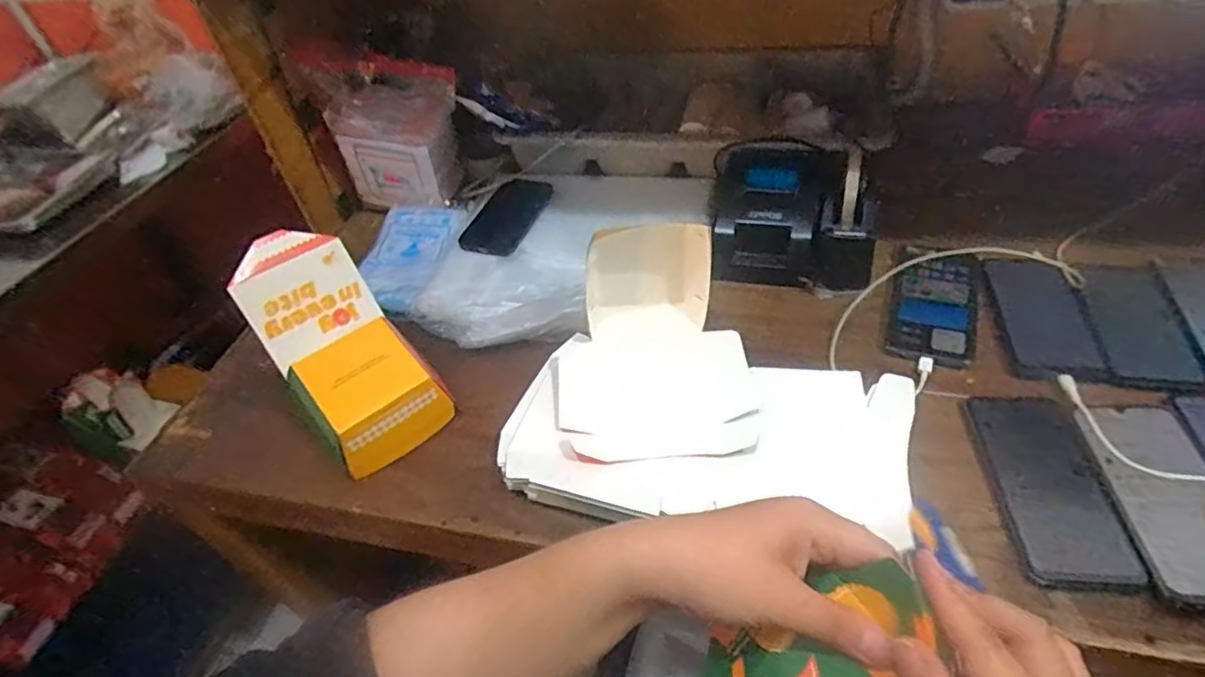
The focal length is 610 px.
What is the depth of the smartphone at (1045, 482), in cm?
46.7
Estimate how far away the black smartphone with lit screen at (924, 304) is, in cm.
60.8
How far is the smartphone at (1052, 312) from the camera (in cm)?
58.0
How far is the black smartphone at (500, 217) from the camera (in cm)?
75.5
